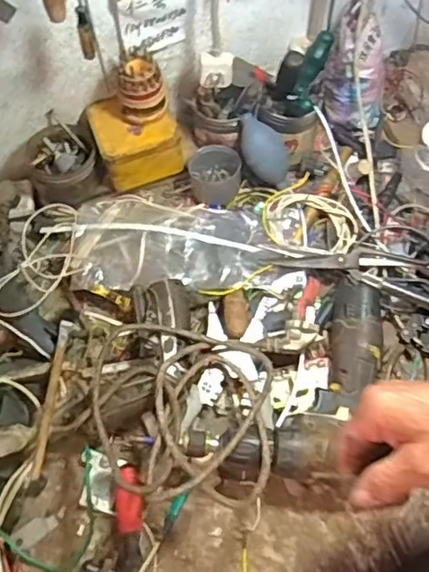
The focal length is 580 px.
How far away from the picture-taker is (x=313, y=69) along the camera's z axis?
2.286 ft

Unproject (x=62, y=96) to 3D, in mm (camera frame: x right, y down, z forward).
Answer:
(-187, -238, 697)

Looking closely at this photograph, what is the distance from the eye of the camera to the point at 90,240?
720 millimetres

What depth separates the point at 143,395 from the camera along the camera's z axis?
606mm

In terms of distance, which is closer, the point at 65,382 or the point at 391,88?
the point at 65,382

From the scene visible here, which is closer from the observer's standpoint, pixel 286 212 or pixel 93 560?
pixel 93 560

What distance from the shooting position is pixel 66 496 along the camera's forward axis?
614mm

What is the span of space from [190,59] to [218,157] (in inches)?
5.38

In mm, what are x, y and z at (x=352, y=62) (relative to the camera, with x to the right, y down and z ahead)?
(175, -283, 687)

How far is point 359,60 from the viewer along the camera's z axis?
0.705 m

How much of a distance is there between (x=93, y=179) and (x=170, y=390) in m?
0.288

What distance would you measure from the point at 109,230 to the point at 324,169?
299mm

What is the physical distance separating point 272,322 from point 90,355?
0.207 meters

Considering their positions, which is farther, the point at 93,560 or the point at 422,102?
the point at 422,102

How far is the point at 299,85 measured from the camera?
71.6 centimetres

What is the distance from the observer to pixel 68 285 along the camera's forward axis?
0.713 m

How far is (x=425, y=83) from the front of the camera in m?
0.752

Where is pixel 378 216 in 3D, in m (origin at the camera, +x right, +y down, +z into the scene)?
(0.203, -0.089, 0.697)

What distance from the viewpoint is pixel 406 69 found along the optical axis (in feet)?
2.519

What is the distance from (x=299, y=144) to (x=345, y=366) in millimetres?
310

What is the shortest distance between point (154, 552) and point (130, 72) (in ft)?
1.593

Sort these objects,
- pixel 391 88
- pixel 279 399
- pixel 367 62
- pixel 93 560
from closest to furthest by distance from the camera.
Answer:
pixel 93 560
pixel 279 399
pixel 367 62
pixel 391 88

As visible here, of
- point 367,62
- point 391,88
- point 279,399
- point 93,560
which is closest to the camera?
point 93,560
